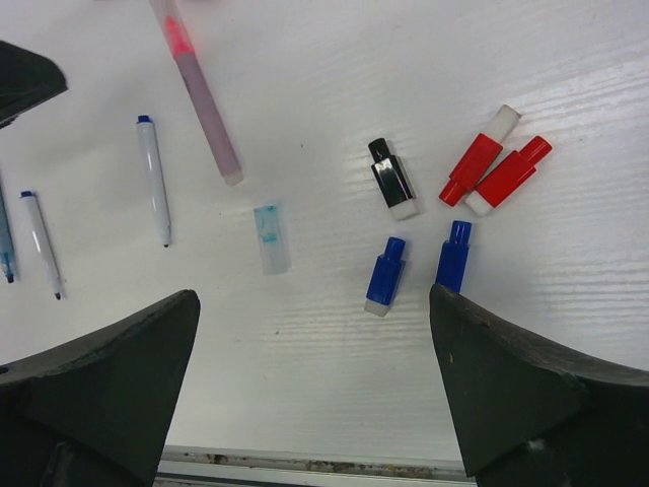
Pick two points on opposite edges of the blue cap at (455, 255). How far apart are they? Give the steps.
Physical span ≈ 1.1 cm
Endpoints: (442, 252), (466, 258)
Span in the image = √((466 - 442)² + (258 - 252)²) = 25 px
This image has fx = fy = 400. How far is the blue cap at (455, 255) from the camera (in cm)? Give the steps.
Distance from the camera = focal length × physical span / span in the image = 400 × 1.1 / 25 = 17.6 cm
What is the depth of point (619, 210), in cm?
16.7
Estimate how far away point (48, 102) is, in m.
0.29
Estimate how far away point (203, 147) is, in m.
0.24
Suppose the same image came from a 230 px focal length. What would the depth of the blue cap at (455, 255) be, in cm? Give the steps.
Distance from the camera = focal length × physical span / span in the image = 230 × 1.1 / 25 = 10.1 cm
